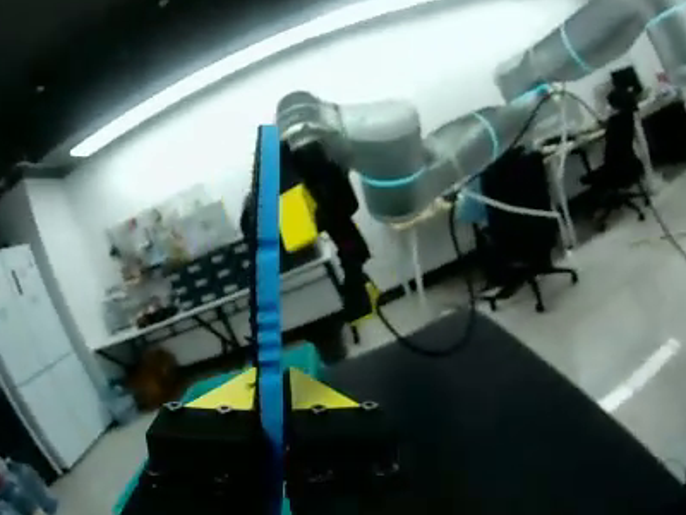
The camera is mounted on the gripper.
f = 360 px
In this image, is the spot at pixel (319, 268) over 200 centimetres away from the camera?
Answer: yes
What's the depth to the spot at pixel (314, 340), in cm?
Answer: 324
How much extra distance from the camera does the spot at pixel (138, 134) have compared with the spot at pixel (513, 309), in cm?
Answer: 81
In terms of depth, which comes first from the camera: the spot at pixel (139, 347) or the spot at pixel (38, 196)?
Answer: spot at pixel (38, 196)
